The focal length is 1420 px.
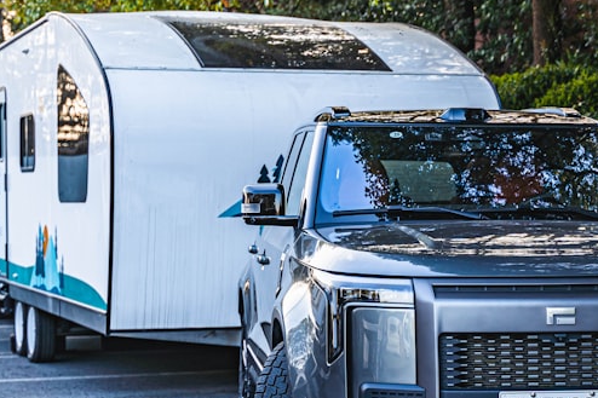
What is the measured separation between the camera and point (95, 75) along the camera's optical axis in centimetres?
1071

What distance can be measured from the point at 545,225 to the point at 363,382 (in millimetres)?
1401

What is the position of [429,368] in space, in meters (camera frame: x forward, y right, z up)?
(5.71, 0.53, -0.69)

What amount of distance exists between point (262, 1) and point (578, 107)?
625 centimetres

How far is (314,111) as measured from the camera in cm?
1091

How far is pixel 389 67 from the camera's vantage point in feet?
37.4

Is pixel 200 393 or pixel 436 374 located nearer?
pixel 436 374

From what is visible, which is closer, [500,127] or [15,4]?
[500,127]

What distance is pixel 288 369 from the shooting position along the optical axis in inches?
246

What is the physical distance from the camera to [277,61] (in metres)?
11.2

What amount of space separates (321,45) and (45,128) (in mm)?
2523

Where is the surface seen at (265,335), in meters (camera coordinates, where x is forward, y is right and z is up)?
(7.52, -0.18, -0.72)

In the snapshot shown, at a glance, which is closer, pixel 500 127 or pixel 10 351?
pixel 500 127

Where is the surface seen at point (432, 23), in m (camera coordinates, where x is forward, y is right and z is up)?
(21.95, 2.07, 2.72)

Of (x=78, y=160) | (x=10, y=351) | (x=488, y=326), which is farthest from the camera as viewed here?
(x=10, y=351)

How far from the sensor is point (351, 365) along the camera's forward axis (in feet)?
19.3

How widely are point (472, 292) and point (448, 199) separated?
1.42 metres

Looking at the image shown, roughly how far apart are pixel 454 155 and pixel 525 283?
170cm

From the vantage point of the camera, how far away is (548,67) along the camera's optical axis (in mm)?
16940

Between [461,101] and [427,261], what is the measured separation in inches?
216

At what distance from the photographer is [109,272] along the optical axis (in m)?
10.5

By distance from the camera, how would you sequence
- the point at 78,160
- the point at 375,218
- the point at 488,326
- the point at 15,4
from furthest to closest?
the point at 15,4
the point at 78,160
the point at 375,218
the point at 488,326

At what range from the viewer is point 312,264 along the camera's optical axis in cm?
633
